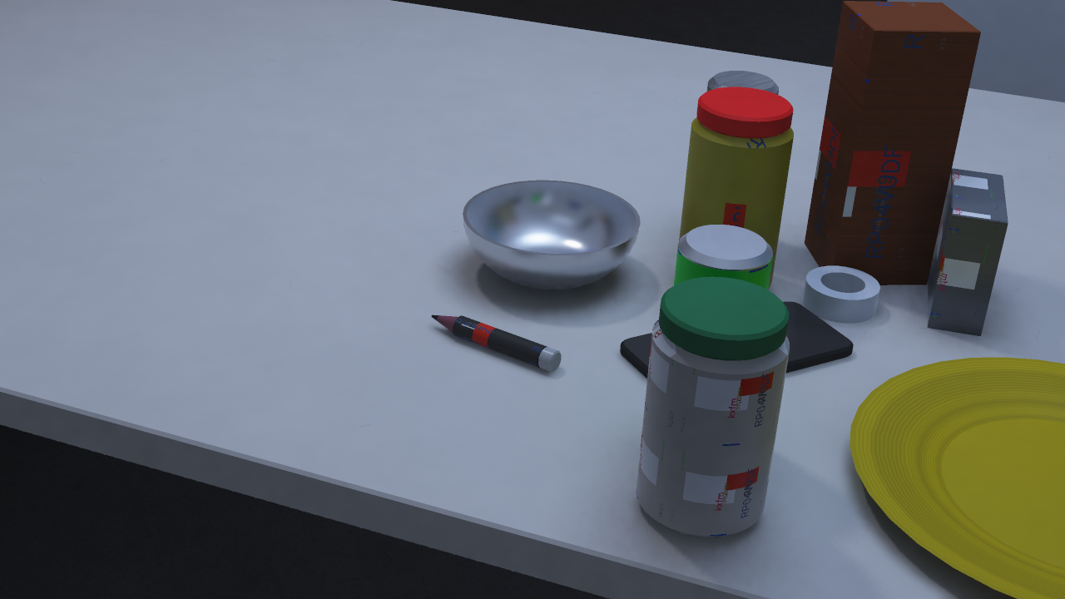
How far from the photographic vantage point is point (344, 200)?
107.0cm

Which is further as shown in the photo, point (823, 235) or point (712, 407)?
point (823, 235)

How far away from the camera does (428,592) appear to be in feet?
5.110

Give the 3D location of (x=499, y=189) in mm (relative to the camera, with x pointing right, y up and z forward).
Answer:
(-25, 85, 993)

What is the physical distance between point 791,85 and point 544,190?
18.81 inches

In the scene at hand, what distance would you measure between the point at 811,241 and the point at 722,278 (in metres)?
0.344

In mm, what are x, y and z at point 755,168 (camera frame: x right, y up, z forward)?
(154, 90, 887)

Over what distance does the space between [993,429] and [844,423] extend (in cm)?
9.1

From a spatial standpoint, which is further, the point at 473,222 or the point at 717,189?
the point at 473,222

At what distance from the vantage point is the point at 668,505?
69.5cm

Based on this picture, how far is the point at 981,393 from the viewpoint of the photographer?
82.8cm

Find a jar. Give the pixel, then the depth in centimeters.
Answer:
[712,405], 65.6 centimeters

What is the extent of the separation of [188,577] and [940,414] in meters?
1.045

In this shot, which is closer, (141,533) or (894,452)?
(894,452)

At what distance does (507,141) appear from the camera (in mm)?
1203

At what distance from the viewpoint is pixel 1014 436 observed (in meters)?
0.797

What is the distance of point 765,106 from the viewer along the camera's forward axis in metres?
0.896

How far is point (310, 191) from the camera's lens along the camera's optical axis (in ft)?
3.553
